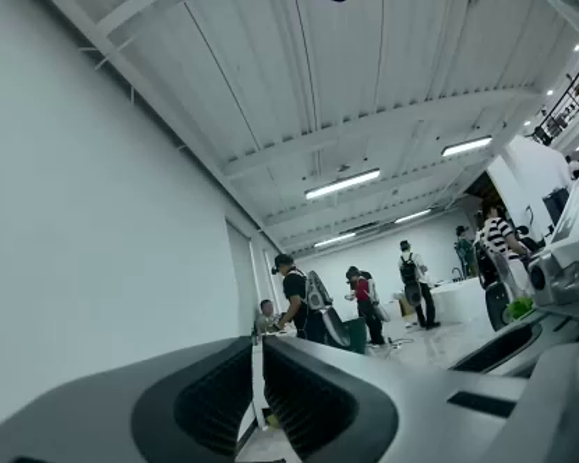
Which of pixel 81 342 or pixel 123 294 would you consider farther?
pixel 123 294

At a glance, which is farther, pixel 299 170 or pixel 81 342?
pixel 299 170

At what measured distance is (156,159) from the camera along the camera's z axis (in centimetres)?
147.1

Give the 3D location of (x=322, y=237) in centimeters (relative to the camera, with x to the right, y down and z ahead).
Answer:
(83.0, 15.5, 521.6)

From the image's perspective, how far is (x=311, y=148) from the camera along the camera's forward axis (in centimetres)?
254.5

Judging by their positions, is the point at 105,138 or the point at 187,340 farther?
the point at 187,340

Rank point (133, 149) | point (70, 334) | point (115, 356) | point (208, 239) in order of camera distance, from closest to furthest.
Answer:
point (70, 334)
point (115, 356)
point (133, 149)
point (208, 239)

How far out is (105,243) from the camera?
2.616 ft

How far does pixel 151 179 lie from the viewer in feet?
4.41

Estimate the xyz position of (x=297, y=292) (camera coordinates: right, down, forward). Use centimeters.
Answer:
(10.2, 67.6, 230.2)

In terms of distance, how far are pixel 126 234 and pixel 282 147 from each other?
2.10 meters

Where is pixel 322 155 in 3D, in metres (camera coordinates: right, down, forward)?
(0.526, -1.154, 3.121)

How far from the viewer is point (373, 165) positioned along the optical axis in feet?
12.29

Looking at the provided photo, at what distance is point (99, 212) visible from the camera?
802 mm

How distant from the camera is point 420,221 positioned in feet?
18.94

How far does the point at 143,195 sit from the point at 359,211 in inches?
195.12

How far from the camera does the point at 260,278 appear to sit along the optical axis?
4.24m

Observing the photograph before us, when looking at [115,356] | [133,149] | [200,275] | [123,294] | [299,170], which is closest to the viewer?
[115,356]

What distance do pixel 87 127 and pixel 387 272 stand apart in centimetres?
630.7

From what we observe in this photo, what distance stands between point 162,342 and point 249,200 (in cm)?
289.0

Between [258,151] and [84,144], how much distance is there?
6.659 feet

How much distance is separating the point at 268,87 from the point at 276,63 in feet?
0.83

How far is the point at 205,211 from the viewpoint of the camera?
86.78 inches
